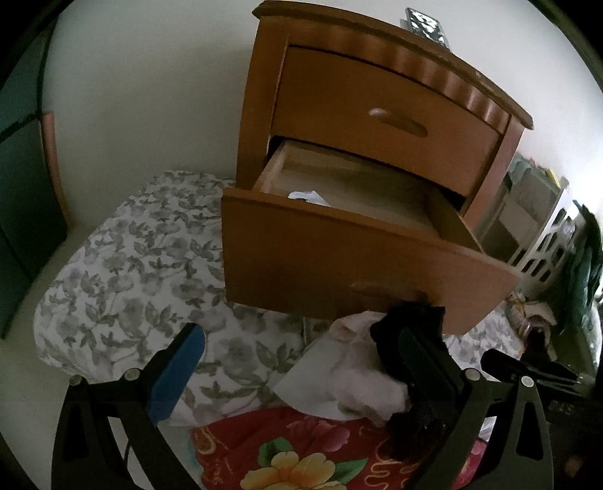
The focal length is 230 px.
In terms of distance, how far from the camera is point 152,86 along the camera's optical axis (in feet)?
1.700

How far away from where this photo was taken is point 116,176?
29.95 inches

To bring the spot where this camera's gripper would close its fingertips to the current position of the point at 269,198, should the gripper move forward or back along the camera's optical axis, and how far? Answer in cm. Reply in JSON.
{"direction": "forward", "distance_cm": 5.6}

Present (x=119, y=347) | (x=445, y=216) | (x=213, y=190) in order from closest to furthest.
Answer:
(x=119, y=347) < (x=445, y=216) < (x=213, y=190)

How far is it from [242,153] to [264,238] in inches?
8.26

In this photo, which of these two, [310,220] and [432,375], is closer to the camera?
[432,375]

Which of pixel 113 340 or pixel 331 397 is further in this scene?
pixel 113 340

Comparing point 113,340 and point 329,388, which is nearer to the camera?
point 329,388

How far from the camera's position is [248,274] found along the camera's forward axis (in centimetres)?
23.8

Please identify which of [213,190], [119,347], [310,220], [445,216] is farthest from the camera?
[213,190]

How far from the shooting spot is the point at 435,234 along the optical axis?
417 millimetres

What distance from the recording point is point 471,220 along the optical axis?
0.367 m

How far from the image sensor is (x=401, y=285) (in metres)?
0.231

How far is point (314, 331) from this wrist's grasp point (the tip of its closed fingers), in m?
0.264

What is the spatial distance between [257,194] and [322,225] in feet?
0.197

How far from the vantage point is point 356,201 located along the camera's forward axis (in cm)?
42.5

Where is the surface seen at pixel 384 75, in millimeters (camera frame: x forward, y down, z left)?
(236, -261, -119)

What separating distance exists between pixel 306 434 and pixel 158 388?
0.180 meters

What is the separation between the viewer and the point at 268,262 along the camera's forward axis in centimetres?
22.5

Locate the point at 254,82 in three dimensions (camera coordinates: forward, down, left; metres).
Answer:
(0.257, -0.253, 0.066)

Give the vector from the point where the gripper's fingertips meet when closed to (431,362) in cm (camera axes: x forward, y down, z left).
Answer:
(-5.5, 0.7, -5.3)

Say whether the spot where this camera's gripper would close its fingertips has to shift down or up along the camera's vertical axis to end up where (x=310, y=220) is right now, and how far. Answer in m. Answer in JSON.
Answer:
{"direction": "up", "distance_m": 0.066}

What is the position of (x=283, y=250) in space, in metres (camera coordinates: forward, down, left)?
(0.213, -0.007, 0.016)

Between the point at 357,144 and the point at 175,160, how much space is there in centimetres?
71.0

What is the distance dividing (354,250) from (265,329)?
249 mm

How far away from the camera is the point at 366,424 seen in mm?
191

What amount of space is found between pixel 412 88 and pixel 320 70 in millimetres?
137
